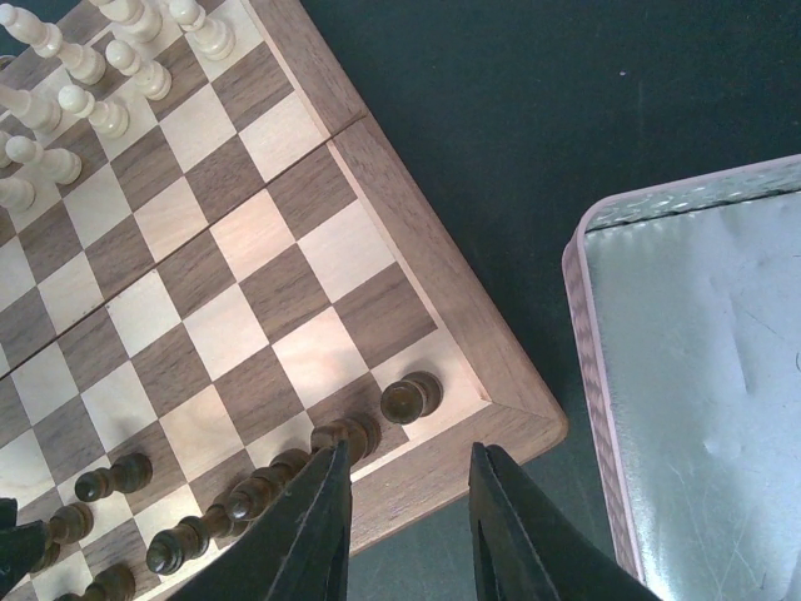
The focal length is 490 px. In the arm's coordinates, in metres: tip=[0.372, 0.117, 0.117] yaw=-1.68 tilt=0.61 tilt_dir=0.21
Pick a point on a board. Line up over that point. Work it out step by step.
Board: pixel (243, 268)
Spot straight below the gripper: (458, 421)
Error right in the image: about -0.087 m
Error up in the image: about 0.060 m
Image right, in the arm's axes = (cos(yaw), sin(yaw)) = (cos(-1.68), sin(-1.68)) = (-0.109, -0.994)
Image up, in the arm's axes = (-sin(yaw), cos(yaw)) = (0.994, -0.109)
Move = error right * image right + error up * image up = -0.087 * (-0.109, -0.994) + 0.060 * (0.994, -0.109) = (0.069, 0.080) m
Target = tip + move = (0.372, 0.117) + (0.069, 0.080) = (0.441, 0.197) m
Length of the move = sqrt(0.069^2 + 0.080^2) = 0.106 m
Lined up to begin with (within 0.02 m)? 0.106 >= 0.02, so no
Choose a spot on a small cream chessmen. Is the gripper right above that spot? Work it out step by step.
Small cream chessmen: pixel (81, 61)
Spot straight below the gripper: (458, 421)
Error right in the image: about -0.168 m
Error up in the image: about 0.159 m
Image right, in the arm's axes = (cos(yaw), sin(yaw)) = (cos(-1.68), sin(-1.68)) = (-0.109, -0.994)
Image up, in the arm's axes = (-sin(yaw), cos(yaw)) = (0.994, -0.109)
Move = error right * image right + error up * image up = -0.168 * (-0.109, -0.994) + 0.159 * (0.994, -0.109) = (0.176, 0.150) m
Target = tip + move = (0.372, 0.117) + (0.176, 0.150) = (0.548, 0.267) m
Length of the move = sqrt(0.176^2 + 0.150^2) = 0.231 m
Lined up (within 0.02 m)? 0.231 >= 0.02, so no
